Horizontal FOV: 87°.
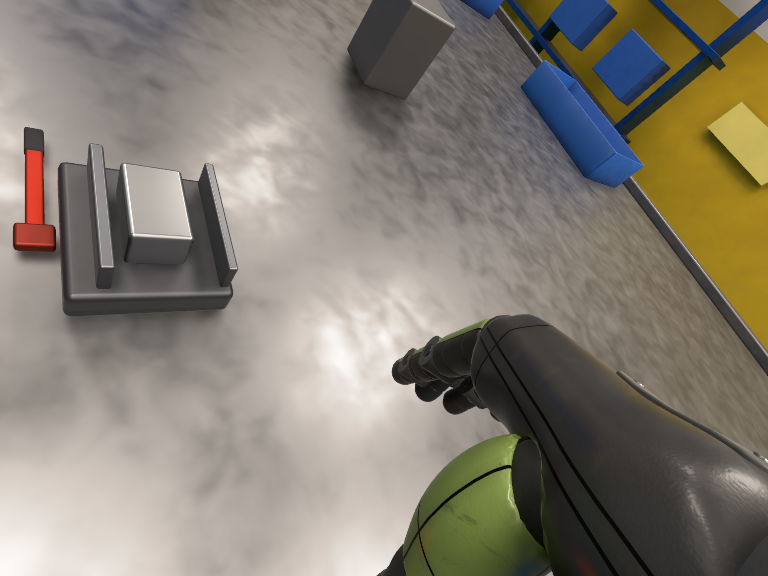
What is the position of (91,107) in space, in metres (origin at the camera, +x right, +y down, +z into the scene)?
(-0.398, -0.245, 0.556)

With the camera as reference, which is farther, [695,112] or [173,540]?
[695,112]

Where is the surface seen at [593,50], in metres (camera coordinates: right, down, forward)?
(2.318, -2.628, 4.524)

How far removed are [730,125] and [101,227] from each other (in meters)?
4.80

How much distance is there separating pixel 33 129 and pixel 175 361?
1.067 feet

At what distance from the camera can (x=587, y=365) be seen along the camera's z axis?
101 mm

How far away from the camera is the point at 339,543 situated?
436 millimetres

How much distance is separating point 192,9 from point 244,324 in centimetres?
69.9

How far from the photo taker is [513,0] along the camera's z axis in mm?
4457

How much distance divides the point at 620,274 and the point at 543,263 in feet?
1.54

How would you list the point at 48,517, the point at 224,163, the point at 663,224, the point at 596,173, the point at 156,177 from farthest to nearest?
1. the point at 663,224
2. the point at 596,173
3. the point at 224,163
4. the point at 156,177
5. the point at 48,517

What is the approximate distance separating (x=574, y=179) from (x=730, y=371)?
0.90 m

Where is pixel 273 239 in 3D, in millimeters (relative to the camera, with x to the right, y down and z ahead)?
(-165, -72, 610)

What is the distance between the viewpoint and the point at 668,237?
6.455 feet

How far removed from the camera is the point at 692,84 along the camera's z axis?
151.28 inches

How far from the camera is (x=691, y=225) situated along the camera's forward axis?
386.5cm

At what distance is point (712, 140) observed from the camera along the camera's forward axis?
12.251 feet

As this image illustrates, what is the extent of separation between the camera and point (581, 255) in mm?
1267

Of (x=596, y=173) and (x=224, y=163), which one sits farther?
(x=596, y=173)

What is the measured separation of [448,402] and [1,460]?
0.37 meters

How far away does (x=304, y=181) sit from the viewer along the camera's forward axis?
721 mm

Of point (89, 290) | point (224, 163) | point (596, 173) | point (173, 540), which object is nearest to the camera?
point (173, 540)

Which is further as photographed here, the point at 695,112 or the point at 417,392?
the point at 695,112
